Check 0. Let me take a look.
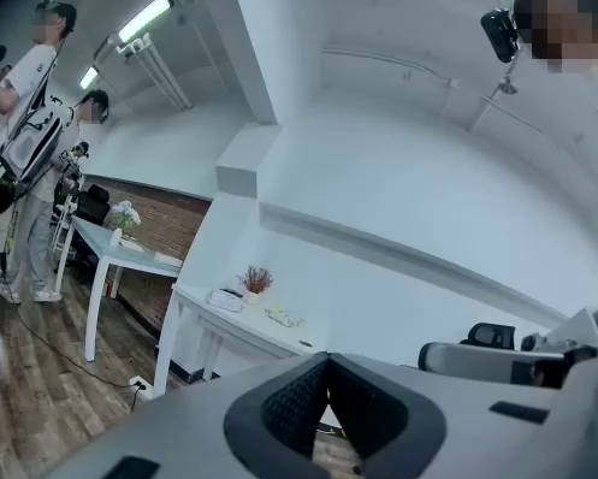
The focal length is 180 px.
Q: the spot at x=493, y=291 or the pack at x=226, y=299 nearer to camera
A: The pack at x=226, y=299
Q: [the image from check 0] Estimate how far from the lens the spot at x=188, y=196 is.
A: Around 1.82 m
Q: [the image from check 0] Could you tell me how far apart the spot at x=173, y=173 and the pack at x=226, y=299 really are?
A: Around 1.76 m
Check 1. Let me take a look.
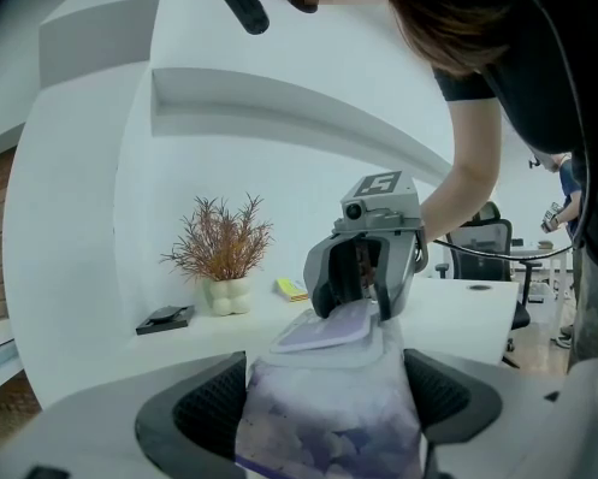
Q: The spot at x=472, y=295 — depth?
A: Around 0.27 m
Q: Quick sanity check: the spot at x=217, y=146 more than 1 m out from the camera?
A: No
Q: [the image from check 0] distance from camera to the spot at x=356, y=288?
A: Around 1.21 m
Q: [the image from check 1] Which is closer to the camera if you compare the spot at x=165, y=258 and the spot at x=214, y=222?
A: The spot at x=214, y=222
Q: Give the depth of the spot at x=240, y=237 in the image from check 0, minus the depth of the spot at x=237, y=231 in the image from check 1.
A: 0.91 m
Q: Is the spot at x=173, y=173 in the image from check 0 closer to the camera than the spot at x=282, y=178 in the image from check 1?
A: No
